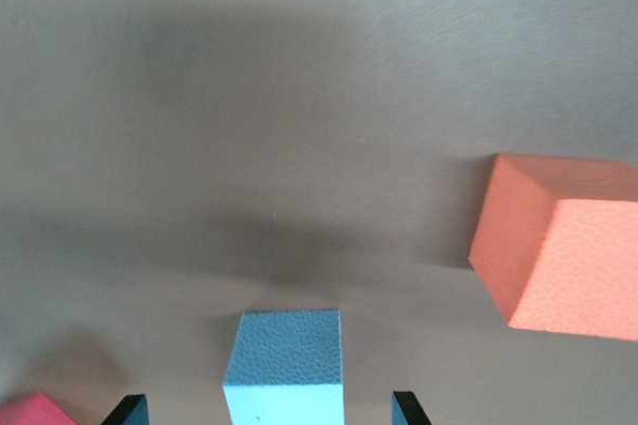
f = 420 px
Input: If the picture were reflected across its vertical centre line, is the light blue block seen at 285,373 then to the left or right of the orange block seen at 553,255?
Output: right
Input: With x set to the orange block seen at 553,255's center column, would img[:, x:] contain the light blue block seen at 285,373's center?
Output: no
